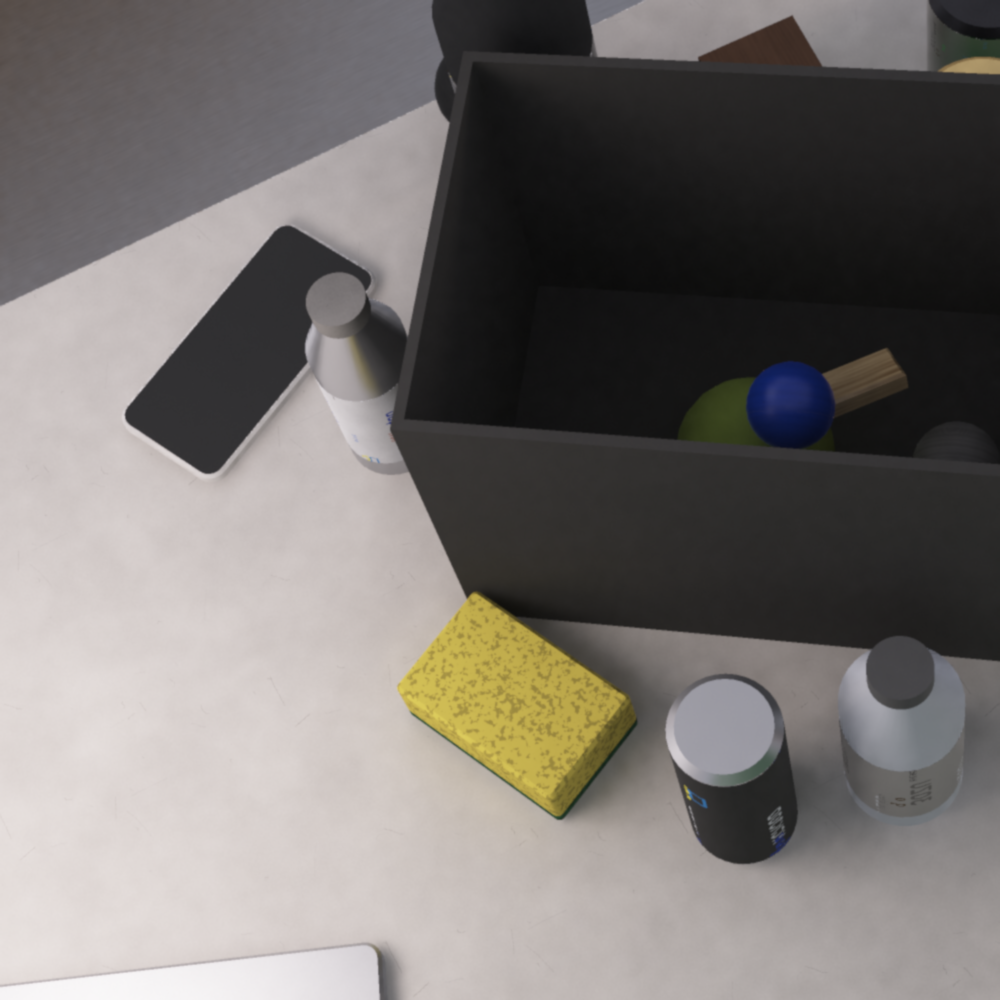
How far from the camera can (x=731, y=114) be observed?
45.81 inches

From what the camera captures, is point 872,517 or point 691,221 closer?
point 872,517

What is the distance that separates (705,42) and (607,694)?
1.355 feet

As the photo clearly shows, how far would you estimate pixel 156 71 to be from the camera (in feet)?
7.896

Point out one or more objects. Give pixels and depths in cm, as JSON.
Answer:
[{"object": "bottle", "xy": [902, 732], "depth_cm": 109.6}, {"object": "can", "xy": [733, 767], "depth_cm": 108.3}]

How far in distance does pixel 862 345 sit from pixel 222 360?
0.351 m

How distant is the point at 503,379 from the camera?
4.204 ft

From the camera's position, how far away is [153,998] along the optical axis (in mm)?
1209

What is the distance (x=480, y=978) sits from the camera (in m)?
1.199

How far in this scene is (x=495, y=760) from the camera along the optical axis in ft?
3.958

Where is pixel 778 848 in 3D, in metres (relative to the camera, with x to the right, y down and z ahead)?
(0.136, 0.170, 1.192)

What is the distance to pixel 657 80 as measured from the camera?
114.7 cm

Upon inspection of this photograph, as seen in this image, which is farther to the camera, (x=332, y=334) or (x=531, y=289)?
(x=531, y=289)

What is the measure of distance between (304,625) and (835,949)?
32.5cm

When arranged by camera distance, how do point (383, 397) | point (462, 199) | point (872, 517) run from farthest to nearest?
point (383, 397) → point (462, 199) → point (872, 517)

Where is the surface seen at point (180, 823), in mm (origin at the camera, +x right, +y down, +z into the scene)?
(-164, 166, 1258)

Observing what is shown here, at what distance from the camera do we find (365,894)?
1.226 m

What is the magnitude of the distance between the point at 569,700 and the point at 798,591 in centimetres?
12.6
